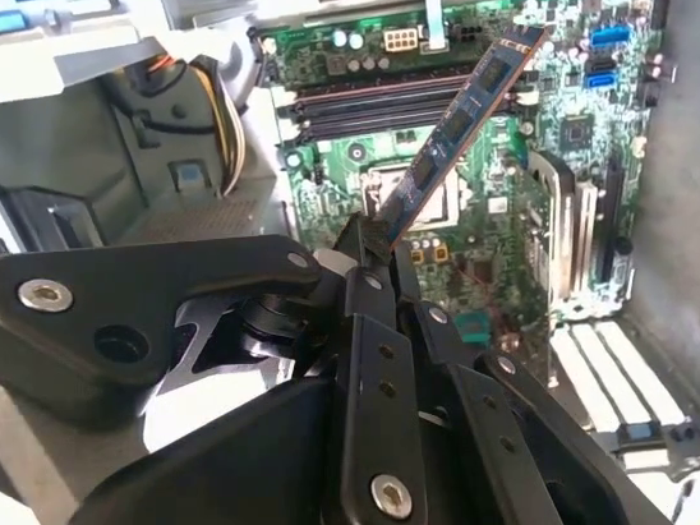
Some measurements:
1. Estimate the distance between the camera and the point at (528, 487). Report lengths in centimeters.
about 7.2cm
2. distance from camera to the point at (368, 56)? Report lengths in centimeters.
about 30.9cm
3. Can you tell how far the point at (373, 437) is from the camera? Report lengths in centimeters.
about 7.0cm
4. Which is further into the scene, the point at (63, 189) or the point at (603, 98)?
the point at (603, 98)
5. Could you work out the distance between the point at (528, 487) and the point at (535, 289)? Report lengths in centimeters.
about 28.5cm
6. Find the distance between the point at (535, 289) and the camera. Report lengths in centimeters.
about 33.9cm
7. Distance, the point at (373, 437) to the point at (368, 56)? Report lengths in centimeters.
about 28.3cm
